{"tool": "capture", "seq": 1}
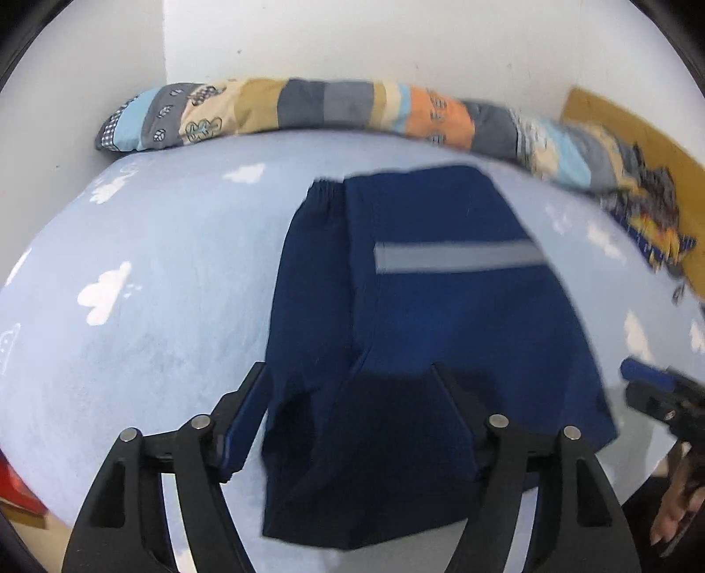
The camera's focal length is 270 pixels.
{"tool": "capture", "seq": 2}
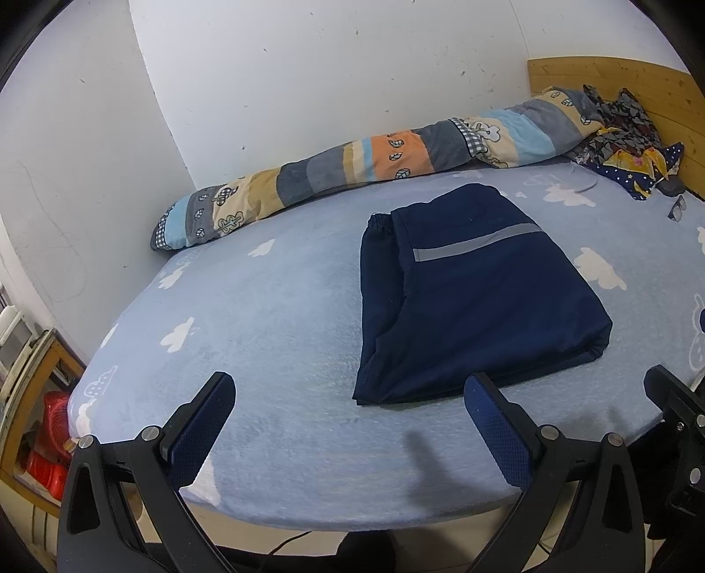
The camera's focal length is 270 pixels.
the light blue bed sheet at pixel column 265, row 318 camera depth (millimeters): 418
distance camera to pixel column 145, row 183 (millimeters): 900
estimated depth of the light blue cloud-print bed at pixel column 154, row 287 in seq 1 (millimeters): 235
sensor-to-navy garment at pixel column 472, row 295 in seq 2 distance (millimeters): 265
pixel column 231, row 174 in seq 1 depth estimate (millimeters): 411
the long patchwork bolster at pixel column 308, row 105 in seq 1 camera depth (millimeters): 525
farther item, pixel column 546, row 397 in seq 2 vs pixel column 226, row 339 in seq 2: pixel column 226, row 339 in seq 2
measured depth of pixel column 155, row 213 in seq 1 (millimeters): 330
